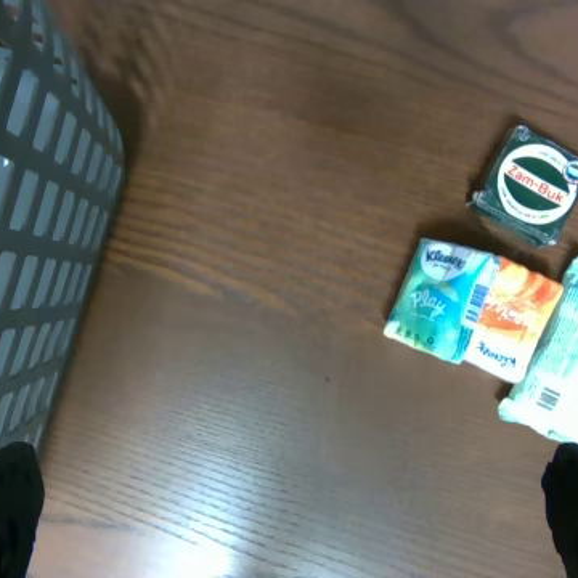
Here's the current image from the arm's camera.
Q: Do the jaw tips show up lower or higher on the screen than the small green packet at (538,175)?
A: Lower.
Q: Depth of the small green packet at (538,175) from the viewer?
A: Roughly 35.8 cm.
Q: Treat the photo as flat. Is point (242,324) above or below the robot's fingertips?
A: Above.
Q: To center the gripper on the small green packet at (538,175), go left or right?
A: Right.
